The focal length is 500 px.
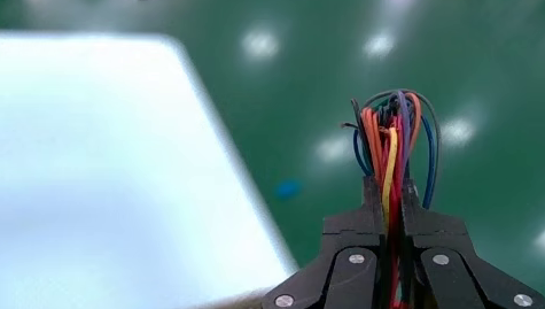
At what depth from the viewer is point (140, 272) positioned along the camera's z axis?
27.62 inches

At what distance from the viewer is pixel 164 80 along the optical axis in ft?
3.324

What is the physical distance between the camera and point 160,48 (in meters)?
1.082

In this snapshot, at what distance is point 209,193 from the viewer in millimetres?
832

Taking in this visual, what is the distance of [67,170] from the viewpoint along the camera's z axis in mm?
805

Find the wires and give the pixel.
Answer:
[390, 133]

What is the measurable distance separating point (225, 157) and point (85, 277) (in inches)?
12.21

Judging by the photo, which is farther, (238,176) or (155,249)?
(238,176)

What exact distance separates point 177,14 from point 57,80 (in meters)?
1.625

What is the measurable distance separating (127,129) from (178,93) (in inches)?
5.53

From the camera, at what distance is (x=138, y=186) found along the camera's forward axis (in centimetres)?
81.1

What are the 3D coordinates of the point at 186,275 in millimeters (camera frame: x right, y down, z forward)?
(-117, 168, 710)

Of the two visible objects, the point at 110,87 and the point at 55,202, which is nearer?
the point at 55,202

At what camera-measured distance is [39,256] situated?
69.2 centimetres

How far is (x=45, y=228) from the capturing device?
72.4cm

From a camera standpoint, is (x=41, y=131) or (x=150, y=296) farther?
(x=41, y=131)

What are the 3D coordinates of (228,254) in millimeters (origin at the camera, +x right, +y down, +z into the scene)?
(-62, 148, 751)

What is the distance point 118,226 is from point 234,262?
17.0 cm
